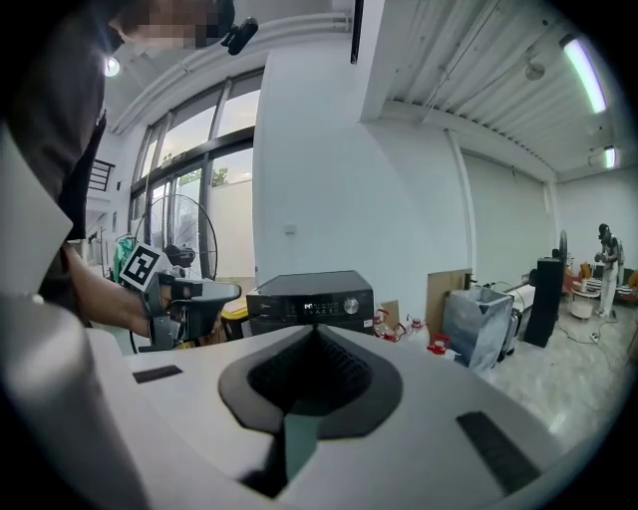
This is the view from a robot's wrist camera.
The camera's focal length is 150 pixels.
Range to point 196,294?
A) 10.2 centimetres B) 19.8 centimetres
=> B) 19.8 centimetres
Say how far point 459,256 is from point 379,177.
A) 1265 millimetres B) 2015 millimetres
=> A) 1265 millimetres
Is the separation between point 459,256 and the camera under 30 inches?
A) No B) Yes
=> A) No
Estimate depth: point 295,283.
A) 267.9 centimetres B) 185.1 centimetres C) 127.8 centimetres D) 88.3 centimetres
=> D) 88.3 centimetres
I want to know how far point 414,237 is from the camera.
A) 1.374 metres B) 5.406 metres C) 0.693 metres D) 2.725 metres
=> A) 1.374 metres
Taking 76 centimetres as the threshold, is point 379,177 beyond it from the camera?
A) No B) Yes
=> B) Yes
